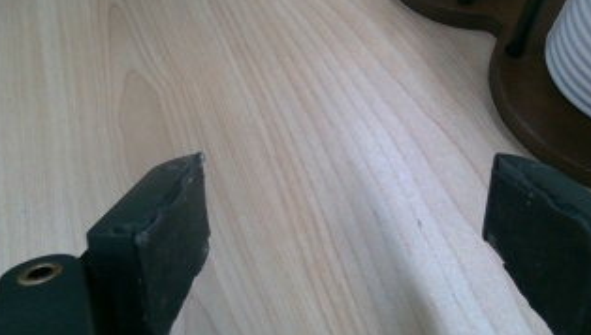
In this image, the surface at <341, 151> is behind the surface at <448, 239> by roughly 1.0 in.
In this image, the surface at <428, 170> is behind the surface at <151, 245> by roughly 4.0 in.
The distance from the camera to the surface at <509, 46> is 6.9 in.
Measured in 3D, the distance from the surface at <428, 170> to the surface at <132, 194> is 5.0 in.
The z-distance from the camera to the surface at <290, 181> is 7.1 in.
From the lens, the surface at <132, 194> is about 3.2 in away.
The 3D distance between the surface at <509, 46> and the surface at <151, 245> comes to 6.8 in.
